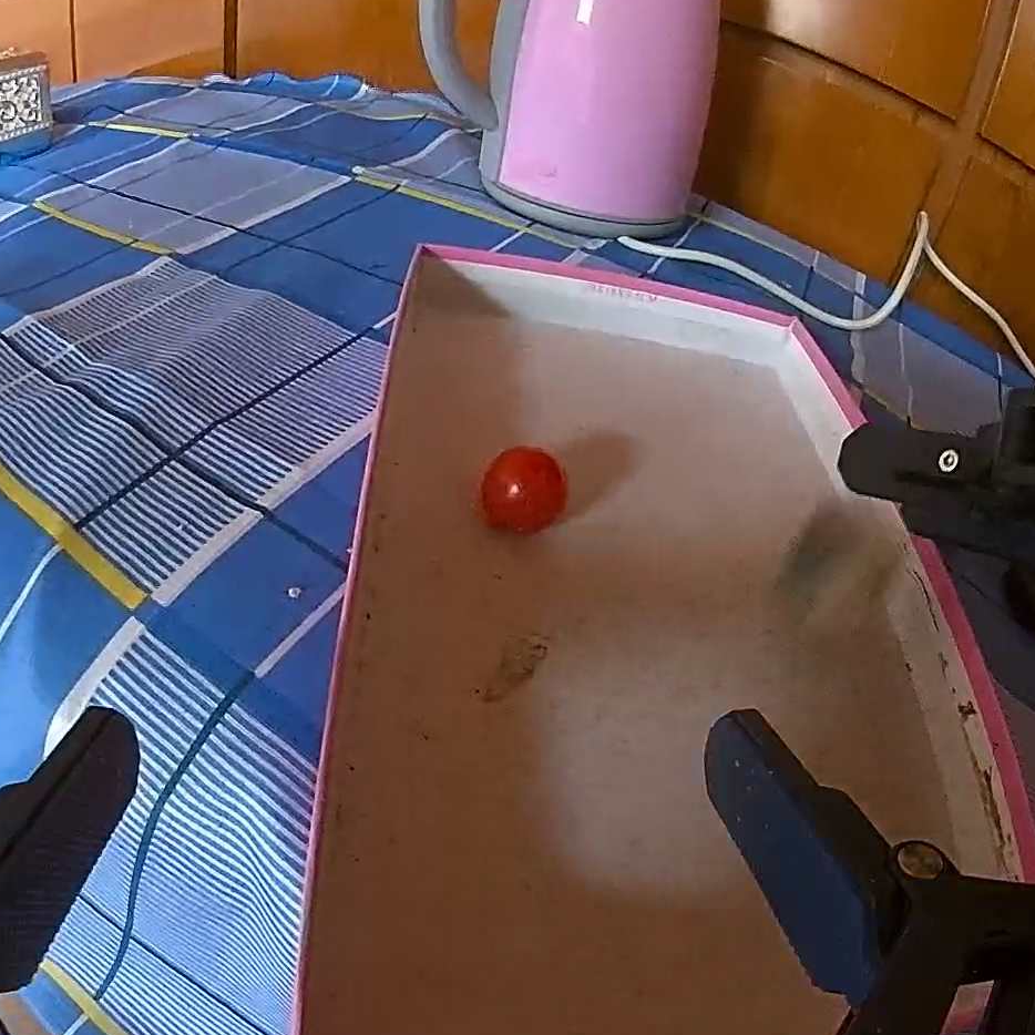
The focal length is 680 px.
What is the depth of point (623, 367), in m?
0.282
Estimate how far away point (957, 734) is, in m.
0.153
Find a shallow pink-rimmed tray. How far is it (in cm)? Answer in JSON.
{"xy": [545, 946], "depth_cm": 12.5}
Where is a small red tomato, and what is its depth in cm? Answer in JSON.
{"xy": [521, 485], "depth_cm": 19.7}
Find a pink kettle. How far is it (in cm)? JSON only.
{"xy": [588, 111], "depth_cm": 34.0}
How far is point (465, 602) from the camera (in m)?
0.189
